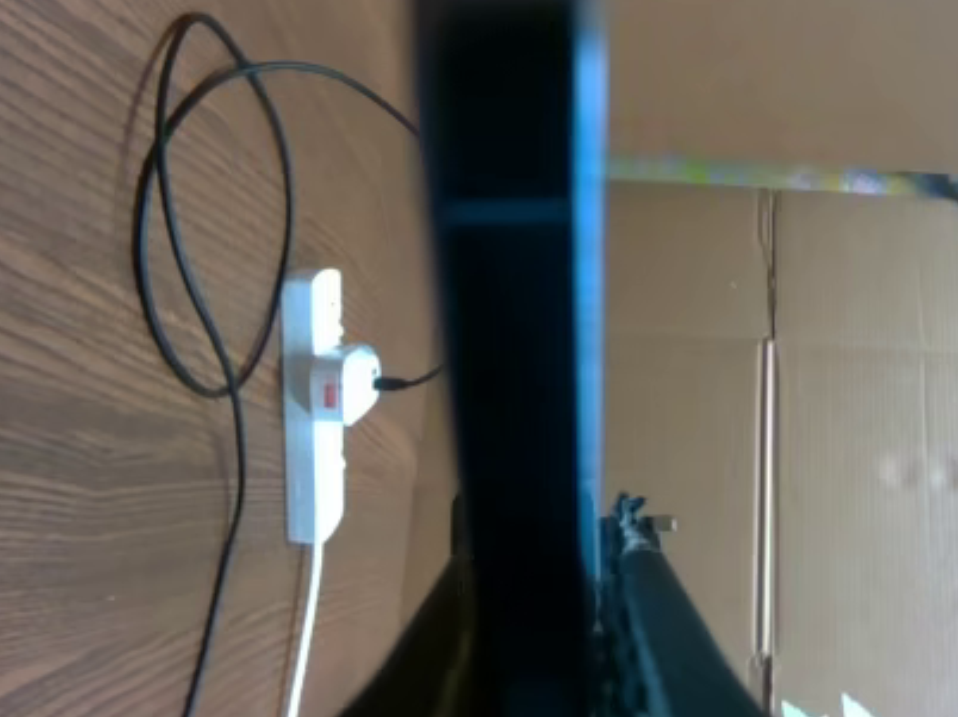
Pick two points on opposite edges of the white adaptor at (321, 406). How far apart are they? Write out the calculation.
Real span ≈ 6.1 cm
Edge pixels: (283, 408), (369, 405)
Span in the image = √((369 - 283)² + (408 - 405)²) = 86 px
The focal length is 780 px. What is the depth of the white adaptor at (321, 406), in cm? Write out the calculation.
Distance from the camera = focal length × real span / span in the image = 780 × 6.1 / 86 = 55.3 cm
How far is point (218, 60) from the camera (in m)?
0.43
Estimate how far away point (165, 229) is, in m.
0.39
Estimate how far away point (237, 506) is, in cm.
48.5
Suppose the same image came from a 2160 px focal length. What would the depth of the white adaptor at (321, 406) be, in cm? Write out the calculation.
Distance from the camera = focal length × real span / span in the image = 2160 × 6.1 / 86 = 153.2 cm
